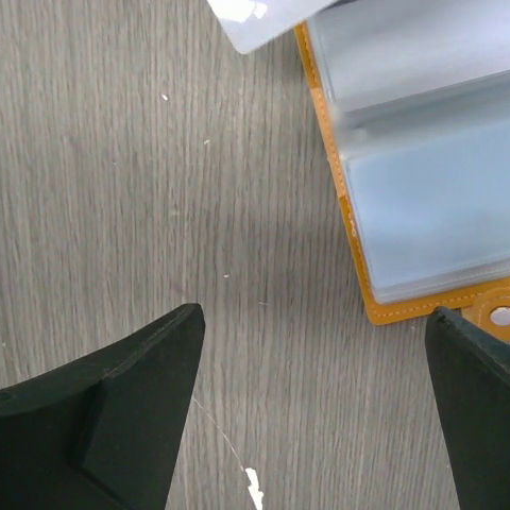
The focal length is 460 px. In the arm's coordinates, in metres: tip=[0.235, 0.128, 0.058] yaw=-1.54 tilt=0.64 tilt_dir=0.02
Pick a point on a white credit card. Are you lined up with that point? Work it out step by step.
White credit card: at (254, 20)
Where the gripper would land if lowered straight down: (310, 275)
Offset right in the image ~ -0.013 m
Offset up in the image ~ 0.084 m
Image right, in the arm's axes = (cos(yaw), sin(yaw)) = (cos(-1.54), sin(-1.54)) = (0.031, -1.000)
Image up, in the arm's axes = (-sin(yaw), cos(yaw)) = (1.000, 0.031)
Move = offset right * image right + offset up * image up = -0.013 * (0.031, -1.000) + 0.084 * (1.000, 0.031) = (0.084, 0.016) m
Goal = tip + move = (0.235, 0.128) + (0.084, 0.016) = (0.319, 0.144) m
Distance to move = sqrt(0.084**2 + 0.016**2) = 0.086 m
Lined up (within 0.02 m)? 0.086 >= 0.02, so no
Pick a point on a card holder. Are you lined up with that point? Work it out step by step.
Card holder: at (458, 122)
Where the gripper would land if lowered straight down: (310, 275)
Offset right in the image ~ 0.054 m
Offset up in the image ~ 0.063 m
Image right, in the arm's axes = (cos(yaw), sin(yaw)) = (cos(-1.54), sin(-1.54)) = (0.031, -1.000)
Image up, in the arm's axes = (-sin(yaw), cos(yaw)) = (1.000, 0.031)
Move = offset right * image right + offset up * image up = 0.054 * (0.031, -1.000) + 0.063 * (1.000, 0.031) = (0.065, -0.052) m
Goal = tip + move = (0.235, 0.128) + (0.065, -0.052) = (0.300, 0.076) m
Distance to move = sqrt(0.065**2 + (-0.052)**2) = 0.083 m
Lined up (within 0.02 m)? 0.083 >= 0.02, so no
